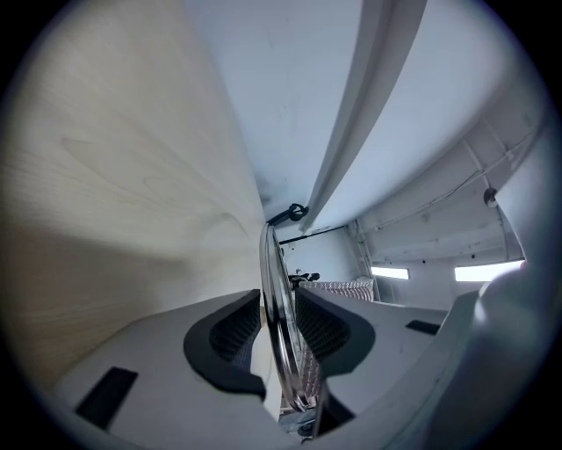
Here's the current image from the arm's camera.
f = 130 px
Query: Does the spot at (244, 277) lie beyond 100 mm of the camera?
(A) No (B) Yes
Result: B
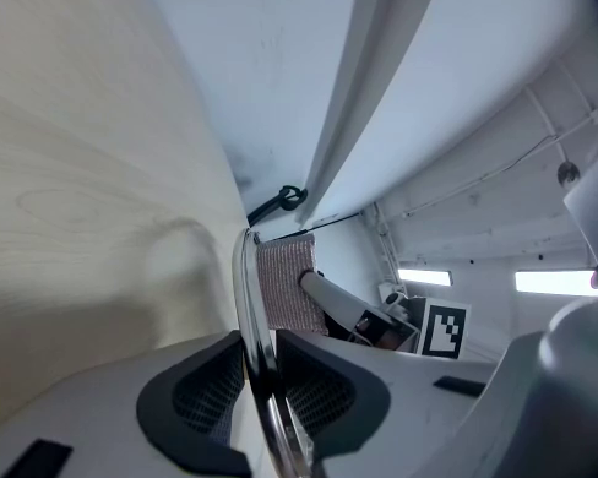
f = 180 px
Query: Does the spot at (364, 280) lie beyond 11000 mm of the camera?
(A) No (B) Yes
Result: A
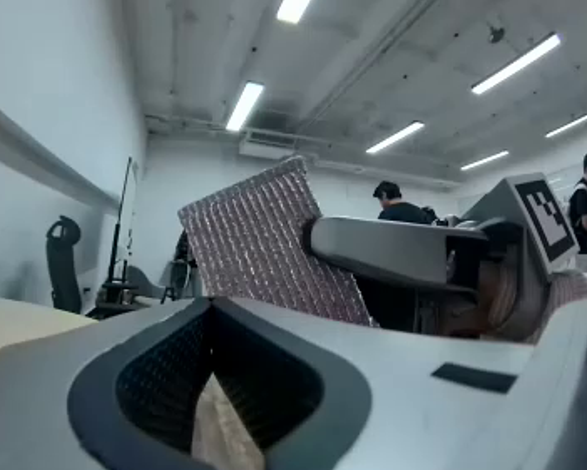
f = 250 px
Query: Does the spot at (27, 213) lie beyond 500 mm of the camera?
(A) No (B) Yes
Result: B
